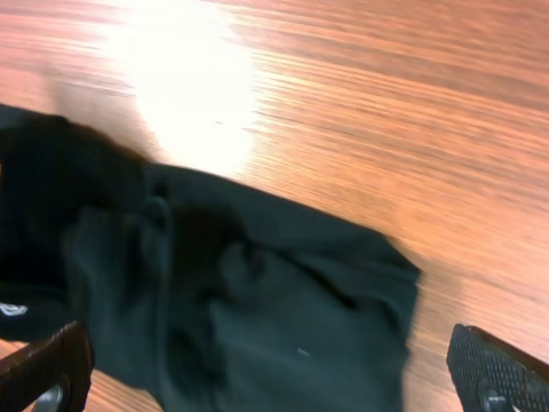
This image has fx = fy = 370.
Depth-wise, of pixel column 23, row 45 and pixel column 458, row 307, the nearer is pixel column 458, row 307.
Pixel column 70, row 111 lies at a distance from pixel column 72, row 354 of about 10.2 inches.
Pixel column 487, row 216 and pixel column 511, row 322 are 2.5 inches apart.
